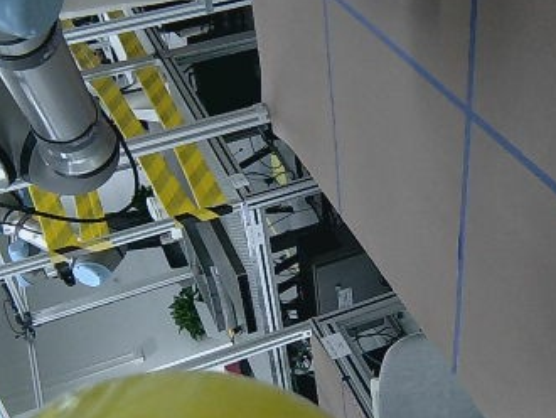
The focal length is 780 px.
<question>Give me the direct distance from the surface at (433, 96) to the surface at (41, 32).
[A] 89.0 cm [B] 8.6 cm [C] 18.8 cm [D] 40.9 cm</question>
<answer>D</answer>
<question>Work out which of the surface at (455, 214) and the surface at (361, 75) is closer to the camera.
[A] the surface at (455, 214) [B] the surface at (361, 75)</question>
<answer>A</answer>
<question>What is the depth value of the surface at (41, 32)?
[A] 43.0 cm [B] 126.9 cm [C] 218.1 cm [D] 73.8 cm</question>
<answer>D</answer>
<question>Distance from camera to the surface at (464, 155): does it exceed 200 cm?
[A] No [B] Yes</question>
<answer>A</answer>
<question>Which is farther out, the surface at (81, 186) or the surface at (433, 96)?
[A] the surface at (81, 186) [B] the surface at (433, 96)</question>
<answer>A</answer>
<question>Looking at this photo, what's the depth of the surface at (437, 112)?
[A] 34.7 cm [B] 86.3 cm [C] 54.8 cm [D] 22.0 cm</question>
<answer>B</answer>
